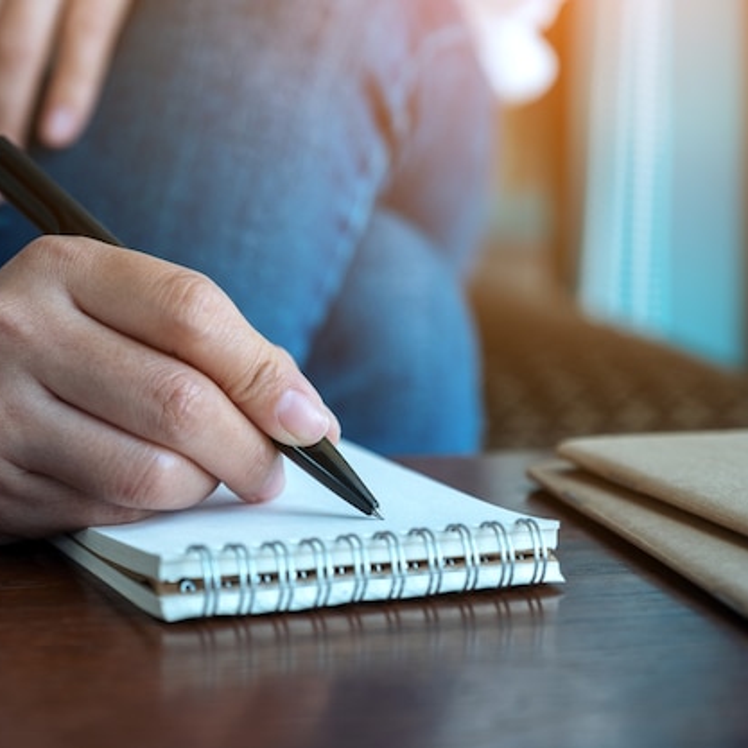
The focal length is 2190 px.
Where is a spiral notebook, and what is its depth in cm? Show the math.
Pixel: (320, 547)
Edges: (69, 555), (556, 533)
Span in pixels = sqrt((556 - 69)^2 + (555 - 533)^2) = 487 px
Physical span: about 10.9 cm
Depth = focal length * physical span / span in pixels = 2190 * 10.9 / 487 = 49.0 cm
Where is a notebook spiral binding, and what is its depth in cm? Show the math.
Pixel: (359, 565)
Edges: (180, 583), (546, 551)
Span in pixels = sqrt((546 - 180)^2 + (583 - 551)^2) = 367 px
Physical span: about 8.0 cm
Depth = focal length * physical span / span in pixels = 2190 * 8.0 / 367 = 47.7 cm
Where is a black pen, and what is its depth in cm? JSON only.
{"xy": [81, 223], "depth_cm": 55.2}
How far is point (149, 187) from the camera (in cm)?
70.9
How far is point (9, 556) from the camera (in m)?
0.527
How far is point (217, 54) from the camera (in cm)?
73.0
